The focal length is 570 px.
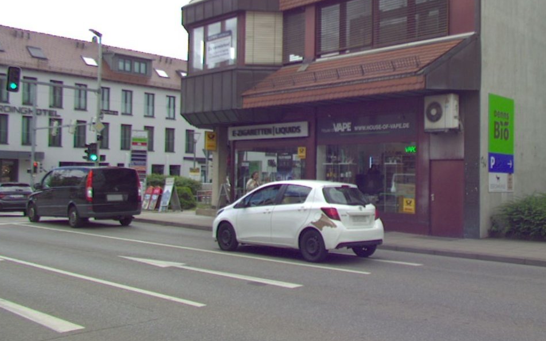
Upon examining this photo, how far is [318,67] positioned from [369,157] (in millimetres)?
9299

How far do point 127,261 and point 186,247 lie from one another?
2.70 meters

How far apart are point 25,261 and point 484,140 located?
34.7ft

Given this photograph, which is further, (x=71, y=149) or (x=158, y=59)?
(x=158, y=59)

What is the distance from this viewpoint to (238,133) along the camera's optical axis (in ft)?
67.5

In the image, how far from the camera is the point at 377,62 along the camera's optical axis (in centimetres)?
1554

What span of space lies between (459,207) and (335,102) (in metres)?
4.60

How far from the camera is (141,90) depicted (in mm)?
56705

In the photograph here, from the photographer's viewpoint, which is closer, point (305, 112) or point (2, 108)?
point (305, 112)

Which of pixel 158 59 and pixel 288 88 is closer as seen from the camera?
pixel 288 88

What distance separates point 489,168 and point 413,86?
9.33ft

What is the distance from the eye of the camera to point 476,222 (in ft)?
45.4

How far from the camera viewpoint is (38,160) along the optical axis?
49037 millimetres

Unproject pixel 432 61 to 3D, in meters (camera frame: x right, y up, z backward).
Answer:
(3.98, 2.64, -13.90)

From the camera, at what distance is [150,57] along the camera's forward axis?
63192 millimetres

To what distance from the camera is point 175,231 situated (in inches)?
741

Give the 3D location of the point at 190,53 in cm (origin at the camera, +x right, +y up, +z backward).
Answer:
(-295, 418, -2140)

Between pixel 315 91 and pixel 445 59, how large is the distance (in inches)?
163

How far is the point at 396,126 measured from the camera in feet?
51.5

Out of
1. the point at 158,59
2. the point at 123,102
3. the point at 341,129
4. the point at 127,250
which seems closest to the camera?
the point at 127,250

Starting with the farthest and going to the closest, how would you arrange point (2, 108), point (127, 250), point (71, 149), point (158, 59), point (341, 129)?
point (158, 59) → point (71, 149) → point (2, 108) → point (341, 129) → point (127, 250)

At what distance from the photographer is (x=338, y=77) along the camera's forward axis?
635 inches

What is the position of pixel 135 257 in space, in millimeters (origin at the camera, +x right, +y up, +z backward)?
(-2696, -1678, -11823)
